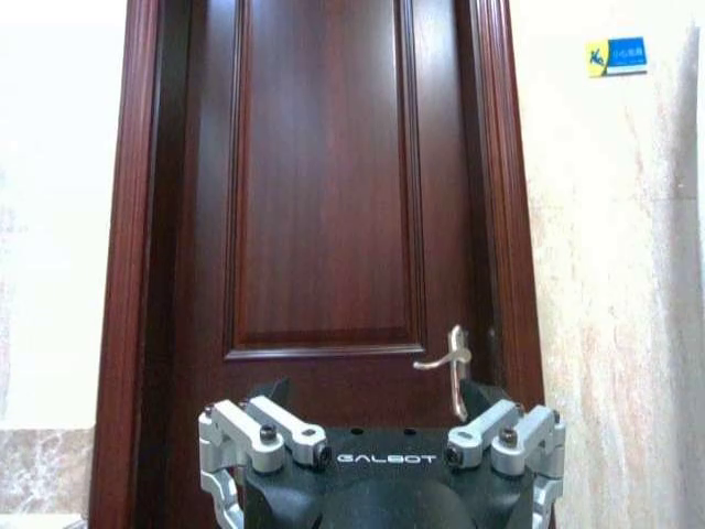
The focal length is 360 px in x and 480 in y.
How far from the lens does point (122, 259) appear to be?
0.694 m

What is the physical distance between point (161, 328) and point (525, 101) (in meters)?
0.828

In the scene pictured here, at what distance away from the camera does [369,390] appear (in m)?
0.749

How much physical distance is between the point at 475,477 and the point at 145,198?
2.536ft

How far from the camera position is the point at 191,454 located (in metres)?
0.736

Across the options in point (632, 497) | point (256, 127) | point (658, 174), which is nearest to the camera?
point (632, 497)

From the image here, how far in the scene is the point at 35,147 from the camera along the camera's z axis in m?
0.747

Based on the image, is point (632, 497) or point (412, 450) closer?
point (412, 450)

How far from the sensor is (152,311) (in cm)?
71.3

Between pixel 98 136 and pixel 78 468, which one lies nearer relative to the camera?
pixel 78 468

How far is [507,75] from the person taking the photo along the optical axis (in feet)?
2.392

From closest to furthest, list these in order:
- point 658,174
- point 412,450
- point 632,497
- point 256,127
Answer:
point 412,450, point 632,497, point 658,174, point 256,127

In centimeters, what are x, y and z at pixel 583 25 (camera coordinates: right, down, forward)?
(47.4, -37.7, 74.8)

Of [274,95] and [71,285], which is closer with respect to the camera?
[71,285]

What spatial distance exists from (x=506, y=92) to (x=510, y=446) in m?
0.716

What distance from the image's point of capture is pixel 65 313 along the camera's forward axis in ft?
2.270

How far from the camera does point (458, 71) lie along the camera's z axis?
2.783 feet

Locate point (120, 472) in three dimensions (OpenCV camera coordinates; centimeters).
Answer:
(-42.4, 27.7, 63.5)

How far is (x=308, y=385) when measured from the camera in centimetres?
75.5

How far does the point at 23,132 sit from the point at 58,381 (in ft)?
1.336

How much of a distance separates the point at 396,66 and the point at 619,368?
668mm

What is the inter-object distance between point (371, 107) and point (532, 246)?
1.409 ft

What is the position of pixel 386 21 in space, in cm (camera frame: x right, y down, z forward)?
(7.1, -45.4, 88.6)
